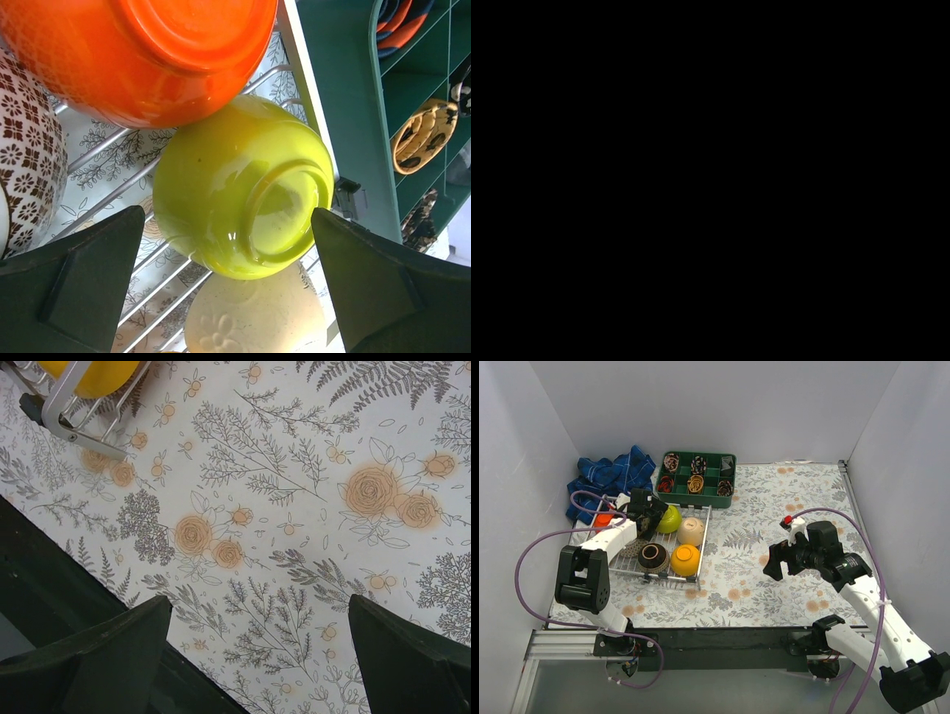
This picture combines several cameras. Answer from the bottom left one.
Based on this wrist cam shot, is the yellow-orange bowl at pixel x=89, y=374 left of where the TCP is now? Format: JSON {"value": true}
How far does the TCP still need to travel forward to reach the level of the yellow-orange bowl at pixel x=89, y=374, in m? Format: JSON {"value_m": 0.196}
